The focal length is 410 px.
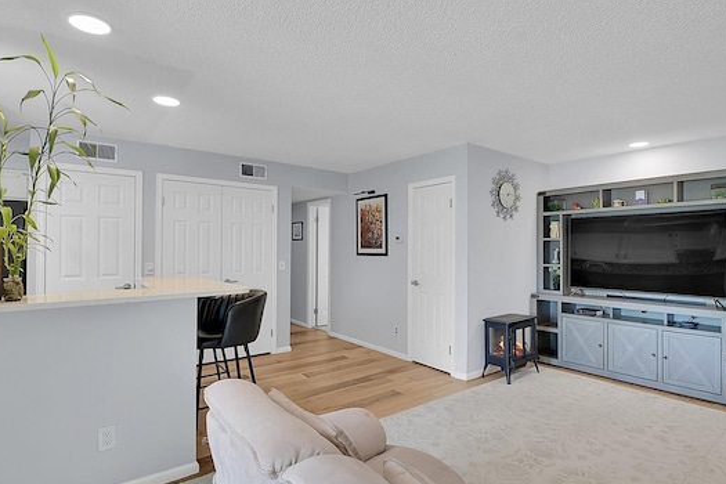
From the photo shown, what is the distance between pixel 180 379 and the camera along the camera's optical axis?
2.46 meters

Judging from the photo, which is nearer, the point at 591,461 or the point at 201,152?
the point at 591,461

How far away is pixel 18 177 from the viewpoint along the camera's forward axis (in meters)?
4.21

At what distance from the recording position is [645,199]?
14.1 feet

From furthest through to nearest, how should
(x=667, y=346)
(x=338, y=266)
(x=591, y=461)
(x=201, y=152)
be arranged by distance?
(x=338, y=266)
(x=201, y=152)
(x=667, y=346)
(x=591, y=461)

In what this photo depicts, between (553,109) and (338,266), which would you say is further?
(338,266)

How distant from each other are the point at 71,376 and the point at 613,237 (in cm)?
488

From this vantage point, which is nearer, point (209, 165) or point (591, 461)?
point (591, 461)

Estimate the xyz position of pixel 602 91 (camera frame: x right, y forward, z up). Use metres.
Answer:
(1.66, 2.80, 1.04)

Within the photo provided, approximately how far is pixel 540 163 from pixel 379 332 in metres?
2.97

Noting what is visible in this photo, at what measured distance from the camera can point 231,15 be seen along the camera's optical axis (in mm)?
2004

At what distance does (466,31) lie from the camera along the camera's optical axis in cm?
208

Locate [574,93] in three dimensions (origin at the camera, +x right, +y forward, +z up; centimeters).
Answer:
(149, 285, 104)

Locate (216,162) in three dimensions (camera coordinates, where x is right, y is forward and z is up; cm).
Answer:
(-168, 485, 92)

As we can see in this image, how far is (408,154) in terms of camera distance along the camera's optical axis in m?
4.75

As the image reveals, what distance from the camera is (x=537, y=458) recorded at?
2.59 m

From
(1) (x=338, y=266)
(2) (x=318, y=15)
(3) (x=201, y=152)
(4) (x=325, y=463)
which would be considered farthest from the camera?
(1) (x=338, y=266)

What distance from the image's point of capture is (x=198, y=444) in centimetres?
279

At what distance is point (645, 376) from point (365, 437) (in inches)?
140

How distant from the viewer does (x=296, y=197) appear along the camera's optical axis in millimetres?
6589

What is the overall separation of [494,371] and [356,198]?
113 inches

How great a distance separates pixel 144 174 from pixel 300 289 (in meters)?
3.37

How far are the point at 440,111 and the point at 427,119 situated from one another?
0.74 ft
